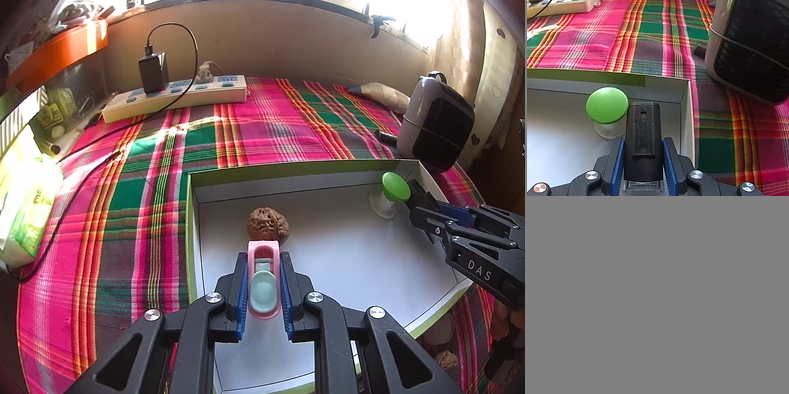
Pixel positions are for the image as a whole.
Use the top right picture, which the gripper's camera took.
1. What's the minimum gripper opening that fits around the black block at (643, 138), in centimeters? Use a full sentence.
The black block at (643, 138) is approximately 2.4 cm in width.
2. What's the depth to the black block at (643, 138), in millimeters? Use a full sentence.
The black block at (643, 138) sits 110 mm from the camera.
